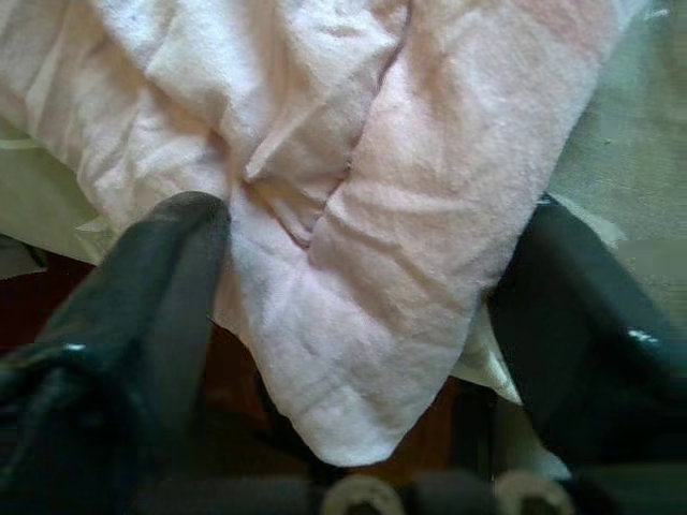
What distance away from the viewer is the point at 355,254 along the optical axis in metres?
0.09

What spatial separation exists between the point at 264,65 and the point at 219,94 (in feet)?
0.04

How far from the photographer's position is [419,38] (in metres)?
0.07

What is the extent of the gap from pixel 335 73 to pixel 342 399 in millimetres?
66

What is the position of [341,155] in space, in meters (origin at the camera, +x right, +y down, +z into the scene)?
(0.001, -0.020, 0.085)

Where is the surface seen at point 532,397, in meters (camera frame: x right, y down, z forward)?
(0.033, 0.025, 0.073)

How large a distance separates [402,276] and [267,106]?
0.04m

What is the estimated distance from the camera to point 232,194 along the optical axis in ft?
0.34

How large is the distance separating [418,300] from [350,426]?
35 millimetres

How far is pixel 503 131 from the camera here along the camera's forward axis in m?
0.07

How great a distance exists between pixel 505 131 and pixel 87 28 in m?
0.10

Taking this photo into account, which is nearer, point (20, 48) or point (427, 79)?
point (427, 79)

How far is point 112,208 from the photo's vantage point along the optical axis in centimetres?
12.2

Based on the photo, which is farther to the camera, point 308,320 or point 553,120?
point 308,320

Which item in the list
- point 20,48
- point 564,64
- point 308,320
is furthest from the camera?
point 20,48

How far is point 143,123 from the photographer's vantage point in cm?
10.9

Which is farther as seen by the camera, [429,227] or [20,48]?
[20,48]

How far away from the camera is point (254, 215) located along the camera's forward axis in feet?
0.33

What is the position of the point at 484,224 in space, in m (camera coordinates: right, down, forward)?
(0.024, -0.005, 0.071)

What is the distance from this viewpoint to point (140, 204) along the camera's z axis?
115 millimetres

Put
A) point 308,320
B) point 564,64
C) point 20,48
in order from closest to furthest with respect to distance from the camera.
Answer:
point 564,64 < point 308,320 < point 20,48

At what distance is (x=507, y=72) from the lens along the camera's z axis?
0.07 meters
